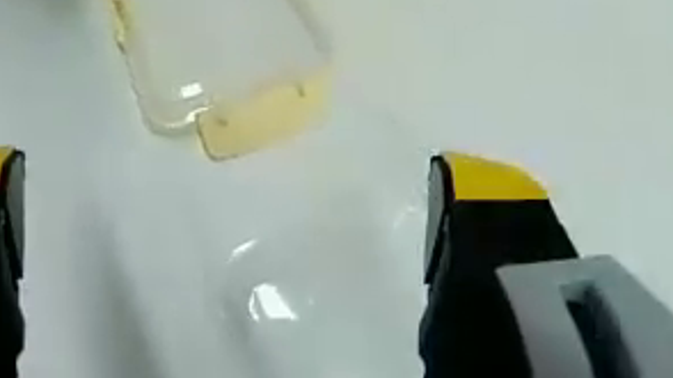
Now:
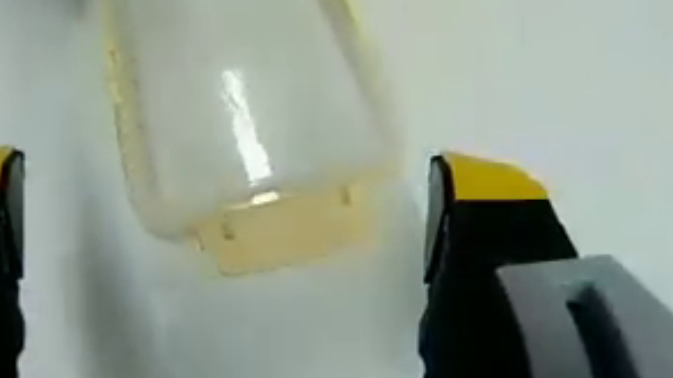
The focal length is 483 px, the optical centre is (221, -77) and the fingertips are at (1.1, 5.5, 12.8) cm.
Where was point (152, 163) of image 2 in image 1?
[149, 79]
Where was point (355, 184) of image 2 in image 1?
[307, 82]
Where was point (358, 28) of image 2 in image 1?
out of view
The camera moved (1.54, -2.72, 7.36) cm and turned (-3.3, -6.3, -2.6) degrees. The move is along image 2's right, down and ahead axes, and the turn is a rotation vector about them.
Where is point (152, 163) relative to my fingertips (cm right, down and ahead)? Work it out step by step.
In image 1: (149, 79)
Lens distortion: too large to triangulate
Depth by eye ≈ 17.2 cm
Right of the camera ≈ -2.7 cm
Down from the camera ≈ 9.5 cm
Offset = (right, down, depth) - fingertips = (-2.7, 9.5, 17.2) - (1.1, 5.5, 12.8) = (-3.8, 4.0, 4.4) cm
Between the fingers? no
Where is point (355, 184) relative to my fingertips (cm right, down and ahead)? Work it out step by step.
In image 1: (307, 82)
Lens distortion: too large to triangulate
Depth by eye ≈ 15.8 cm
Right of the camera ≈ 5.1 cm
Down from the camera ≈ 9.8 cm
Offset = (right, down, depth) - fingertips = (5.1, 9.8, 15.8) - (1.1, 5.5, 12.8) = (4.0, 4.3, 3.0) cm
Between the fingers? no
